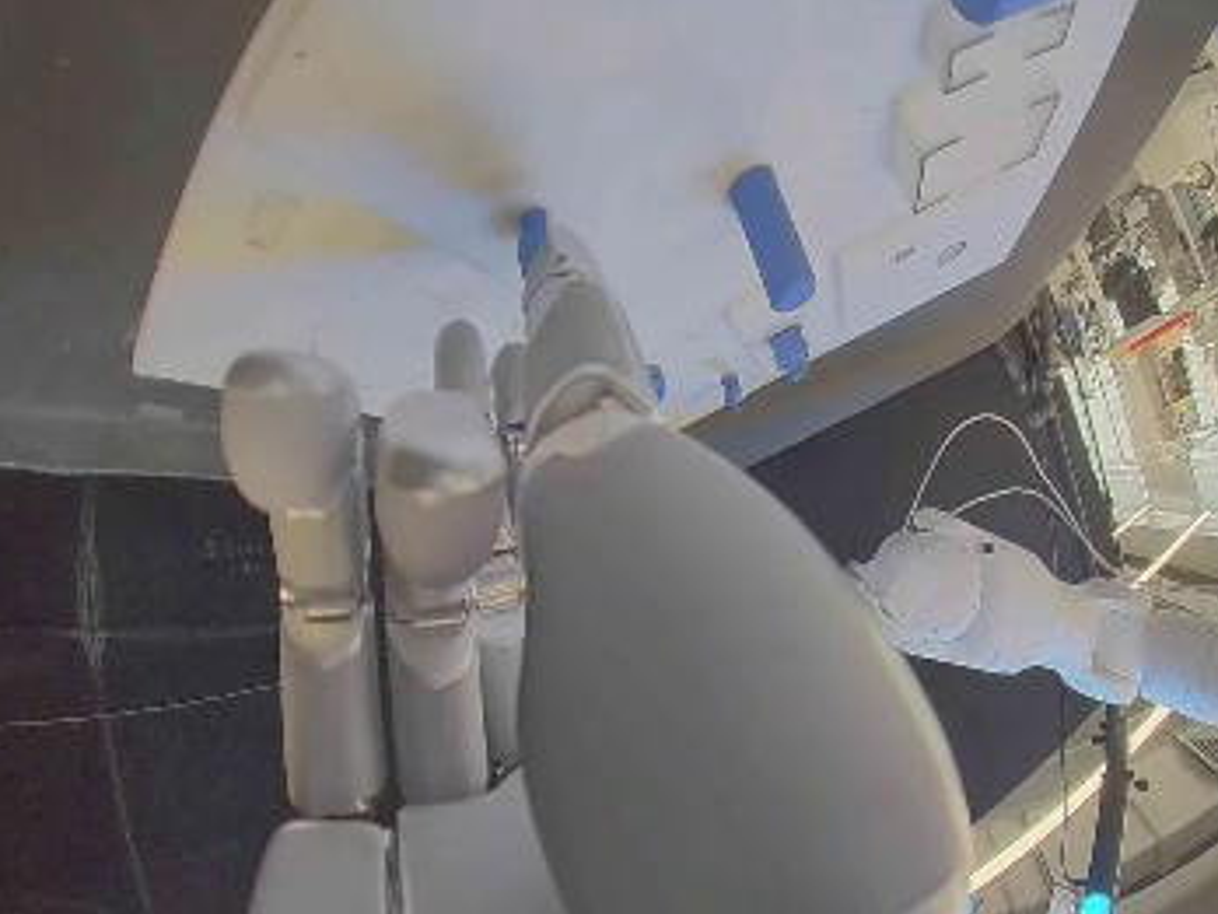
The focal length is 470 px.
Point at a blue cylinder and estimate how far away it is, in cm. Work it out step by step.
Position in the image: (761, 204)
Edge pixels: (748, 173), (798, 308)
Span in the image = √((798 − 748)² + (308 − 173)²) = 144 px
Actual span ≈ 4.2 cm
Distance from the camera = focal length × actual span / span in the image = 470 × 4.2 / 144 = 13.7 cm
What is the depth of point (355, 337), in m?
0.170
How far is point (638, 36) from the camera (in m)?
0.100
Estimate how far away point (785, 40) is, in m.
0.110
